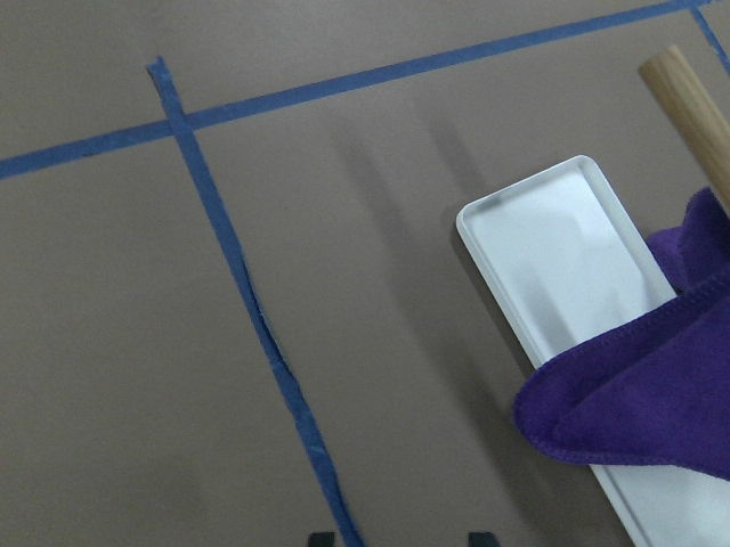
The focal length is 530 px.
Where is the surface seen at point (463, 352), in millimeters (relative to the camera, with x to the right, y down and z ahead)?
(54, 42, 287)

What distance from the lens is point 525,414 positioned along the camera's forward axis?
28.3 cm

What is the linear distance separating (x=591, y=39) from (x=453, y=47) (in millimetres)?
109

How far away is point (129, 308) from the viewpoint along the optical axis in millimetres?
252

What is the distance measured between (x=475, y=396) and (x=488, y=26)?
241mm

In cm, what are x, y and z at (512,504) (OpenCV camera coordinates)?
(7.6, 11.8, 27.3)

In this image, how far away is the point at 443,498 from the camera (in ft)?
0.87

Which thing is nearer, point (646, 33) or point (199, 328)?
point (199, 328)

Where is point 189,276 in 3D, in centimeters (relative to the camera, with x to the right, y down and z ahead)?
(-8.7, 0.0, 26.2)

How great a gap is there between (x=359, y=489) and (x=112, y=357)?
13.2 cm

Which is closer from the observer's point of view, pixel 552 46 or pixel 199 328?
pixel 199 328

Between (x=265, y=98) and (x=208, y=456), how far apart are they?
0.19m

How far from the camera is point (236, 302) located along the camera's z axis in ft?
0.87

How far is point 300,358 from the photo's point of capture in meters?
0.27

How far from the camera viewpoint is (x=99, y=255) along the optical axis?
254mm

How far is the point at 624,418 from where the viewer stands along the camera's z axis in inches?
10.49

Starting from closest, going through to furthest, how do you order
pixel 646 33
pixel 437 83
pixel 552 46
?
1. pixel 437 83
2. pixel 552 46
3. pixel 646 33

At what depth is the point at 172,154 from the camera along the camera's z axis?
0.905ft

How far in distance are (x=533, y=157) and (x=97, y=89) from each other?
252mm

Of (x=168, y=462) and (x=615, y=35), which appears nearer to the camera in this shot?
(x=168, y=462)

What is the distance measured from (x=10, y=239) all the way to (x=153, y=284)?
0.219 feet

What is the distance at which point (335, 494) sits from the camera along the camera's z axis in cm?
25.3

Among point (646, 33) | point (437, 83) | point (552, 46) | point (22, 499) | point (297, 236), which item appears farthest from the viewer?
point (646, 33)
